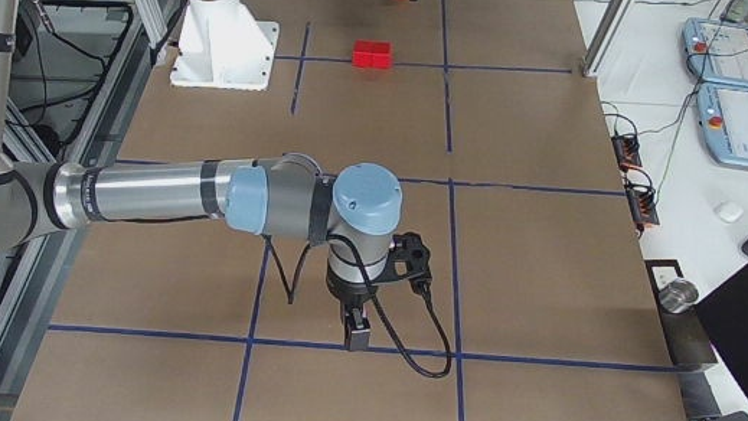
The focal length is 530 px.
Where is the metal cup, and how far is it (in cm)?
(676, 296), 108.7 cm
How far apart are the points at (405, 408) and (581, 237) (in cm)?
53.6
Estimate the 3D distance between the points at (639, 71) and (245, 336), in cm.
138.3
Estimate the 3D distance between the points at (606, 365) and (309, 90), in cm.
93.2
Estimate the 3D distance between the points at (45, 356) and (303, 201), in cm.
73.7
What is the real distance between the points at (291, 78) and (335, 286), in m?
0.87
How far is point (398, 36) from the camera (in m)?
1.54
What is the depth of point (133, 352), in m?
1.01
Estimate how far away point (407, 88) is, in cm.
141.1
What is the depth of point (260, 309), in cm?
105.9
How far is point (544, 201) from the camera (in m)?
1.21
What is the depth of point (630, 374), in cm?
98.6
